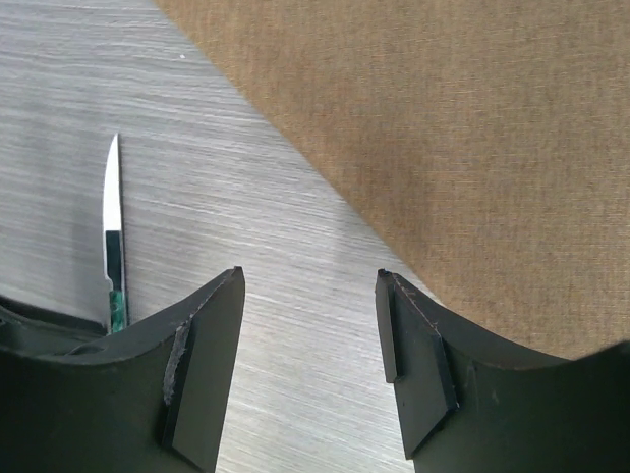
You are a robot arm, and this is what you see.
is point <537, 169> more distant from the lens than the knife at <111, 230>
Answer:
No
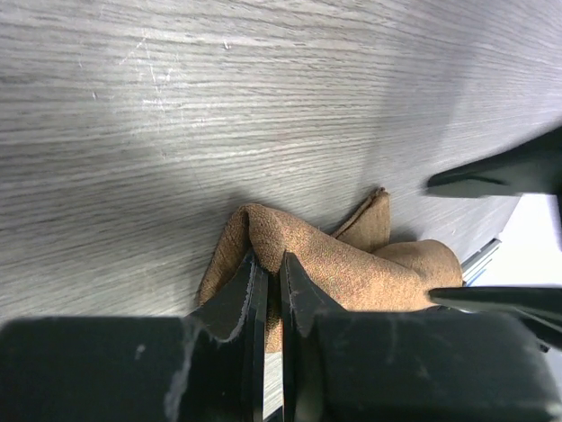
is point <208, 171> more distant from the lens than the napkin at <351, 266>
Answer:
No
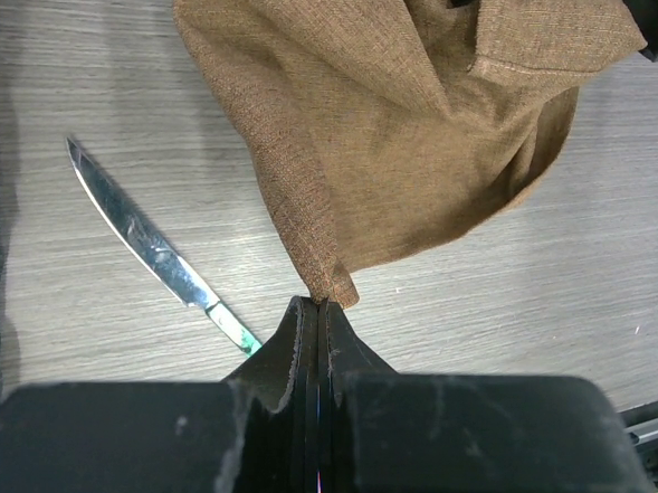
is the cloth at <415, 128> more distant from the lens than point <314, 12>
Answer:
Yes
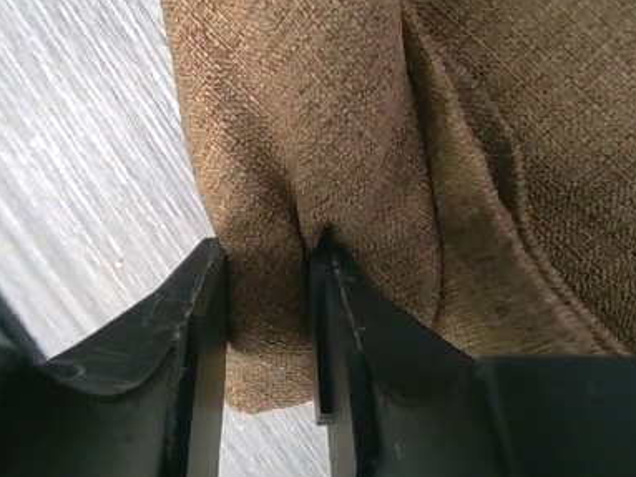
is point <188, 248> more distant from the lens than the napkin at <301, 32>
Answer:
Yes
